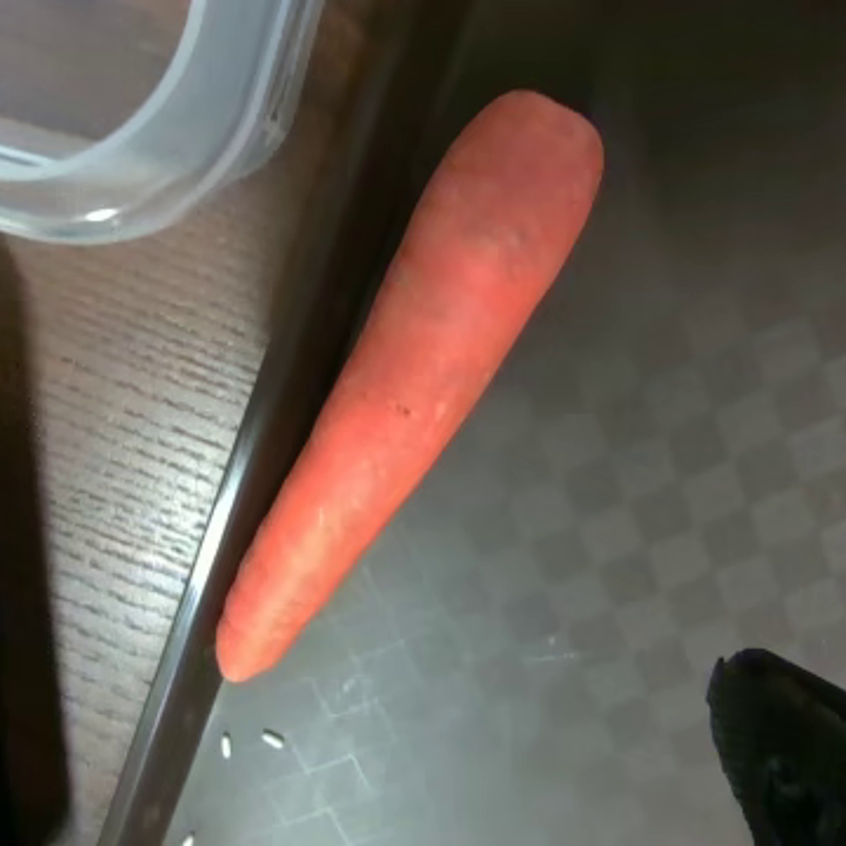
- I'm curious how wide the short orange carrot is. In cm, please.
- 2.5 cm
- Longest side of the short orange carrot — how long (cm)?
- 13.7 cm
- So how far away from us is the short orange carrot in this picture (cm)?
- 13.5 cm
